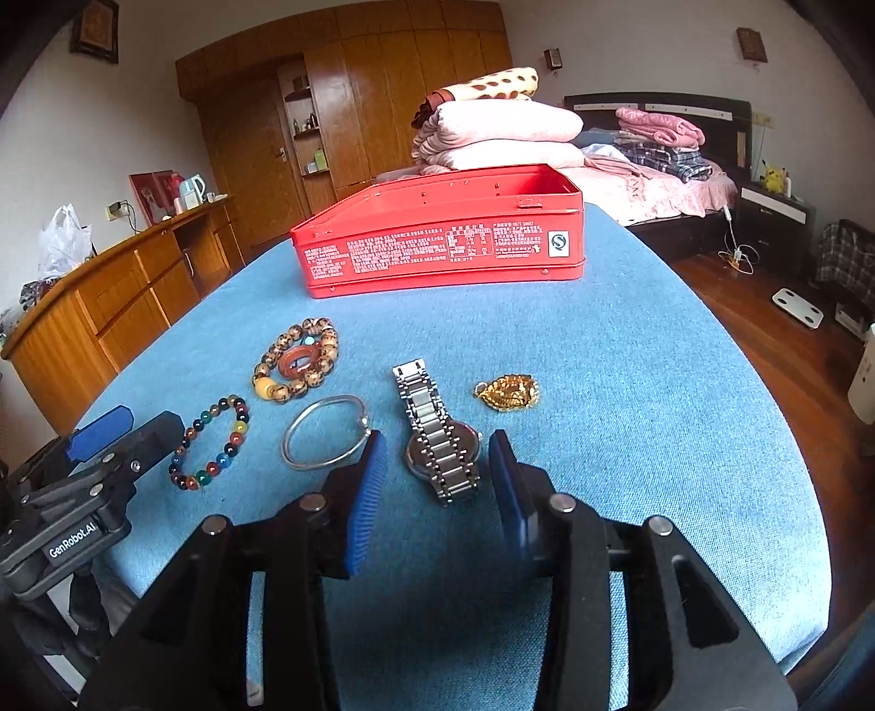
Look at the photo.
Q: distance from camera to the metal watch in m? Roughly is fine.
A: about 0.13 metres
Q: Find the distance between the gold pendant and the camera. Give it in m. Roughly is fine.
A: about 0.15 metres
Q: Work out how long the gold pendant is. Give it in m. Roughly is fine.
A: about 0.03 metres
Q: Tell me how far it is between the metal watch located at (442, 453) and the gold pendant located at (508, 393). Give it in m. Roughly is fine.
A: about 0.04 metres
